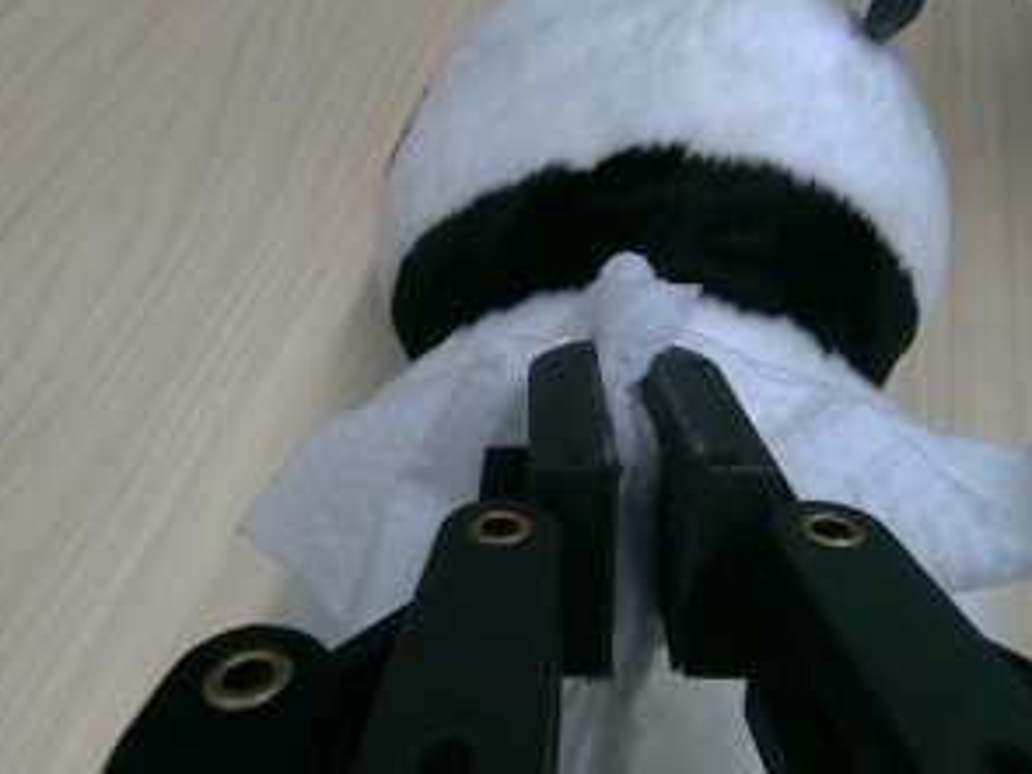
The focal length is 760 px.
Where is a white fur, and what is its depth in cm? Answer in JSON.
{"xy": [701, 54], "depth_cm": 15.6}
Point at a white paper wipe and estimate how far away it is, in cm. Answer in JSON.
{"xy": [841, 464], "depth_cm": 9.7}
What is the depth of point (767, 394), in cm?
10.7
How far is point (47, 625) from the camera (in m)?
0.21
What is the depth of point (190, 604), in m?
0.21
